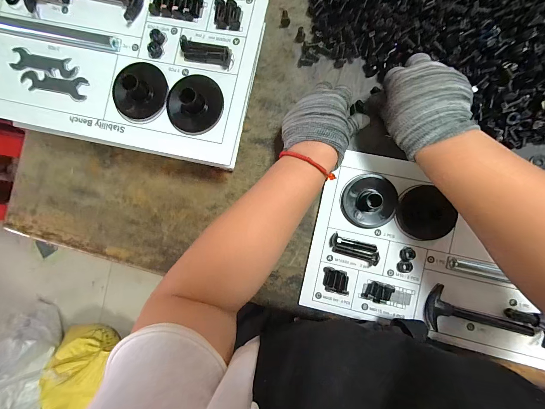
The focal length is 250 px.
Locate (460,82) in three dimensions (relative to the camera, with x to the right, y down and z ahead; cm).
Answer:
(19.3, -12.5, 26.0)

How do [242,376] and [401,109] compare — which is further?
[401,109]

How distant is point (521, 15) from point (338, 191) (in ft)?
0.869

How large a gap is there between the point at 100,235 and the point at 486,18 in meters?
0.583

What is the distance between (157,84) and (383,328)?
1.352 feet

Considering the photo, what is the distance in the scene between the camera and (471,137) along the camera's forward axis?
9.59 inches

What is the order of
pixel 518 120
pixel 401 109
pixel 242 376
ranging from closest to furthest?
pixel 242 376 → pixel 401 109 → pixel 518 120

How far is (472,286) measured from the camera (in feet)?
1.100

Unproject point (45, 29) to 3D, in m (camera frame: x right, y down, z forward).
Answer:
(-0.294, -0.227, 0.331)

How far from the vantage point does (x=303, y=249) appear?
0.365 meters

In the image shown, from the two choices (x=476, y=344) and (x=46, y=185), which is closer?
(x=476, y=344)

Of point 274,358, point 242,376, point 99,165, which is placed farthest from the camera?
point 99,165

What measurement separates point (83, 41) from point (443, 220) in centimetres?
52.5

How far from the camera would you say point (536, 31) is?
0.875 ft

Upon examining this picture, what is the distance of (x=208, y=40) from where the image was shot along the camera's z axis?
320 mm

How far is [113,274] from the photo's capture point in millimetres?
1193

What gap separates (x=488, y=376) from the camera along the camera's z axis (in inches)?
7.49

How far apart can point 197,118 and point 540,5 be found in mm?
391

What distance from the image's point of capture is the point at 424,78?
258mm

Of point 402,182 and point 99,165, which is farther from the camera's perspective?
point 99,165

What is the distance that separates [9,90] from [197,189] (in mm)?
268

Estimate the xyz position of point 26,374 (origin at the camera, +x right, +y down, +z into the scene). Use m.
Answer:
(-0.916, 0.632, 0.947)

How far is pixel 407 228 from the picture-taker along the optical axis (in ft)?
1.134
